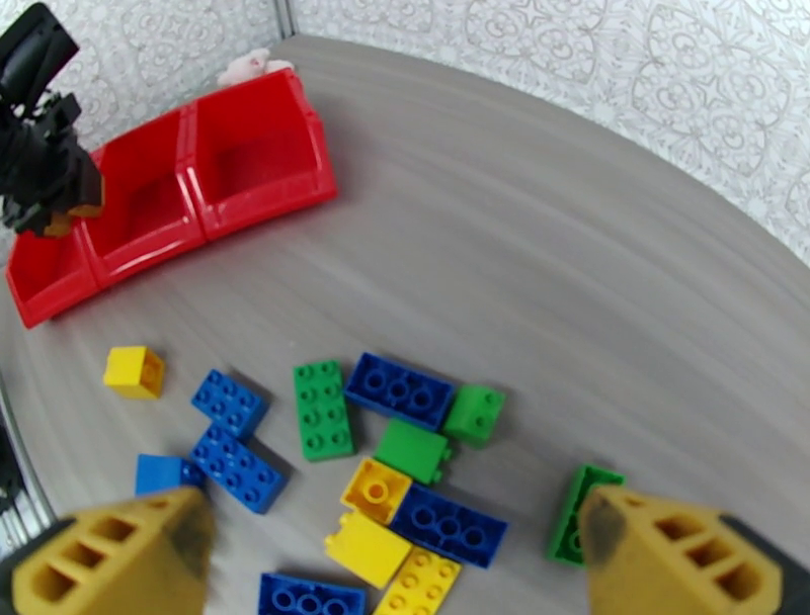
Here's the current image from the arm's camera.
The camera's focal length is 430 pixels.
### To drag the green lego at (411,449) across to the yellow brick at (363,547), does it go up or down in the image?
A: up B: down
B: down

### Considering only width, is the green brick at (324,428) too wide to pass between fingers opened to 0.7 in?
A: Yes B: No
A: Yes

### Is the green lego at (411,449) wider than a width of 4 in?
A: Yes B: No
B: No

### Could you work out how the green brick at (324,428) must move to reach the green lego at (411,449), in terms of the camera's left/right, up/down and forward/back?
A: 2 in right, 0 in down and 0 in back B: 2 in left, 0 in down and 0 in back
A: 2 in right, 0 in down and 0 in back

